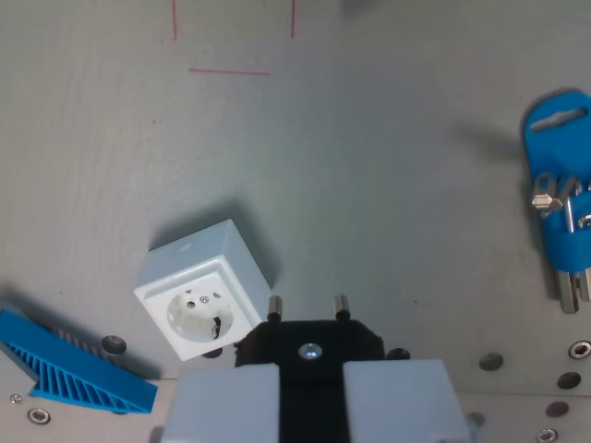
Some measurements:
Question: From the camera's view, a person staring at the tilted white socket hears 'look at the black plug'. Which way do they turn, right or left?
Answer: Right.

Question: Imagine wiping the image blank with a sideways stroke beginning at the right border. Does the tilted white socket vanish ahead of the centre point?
Answer: No.

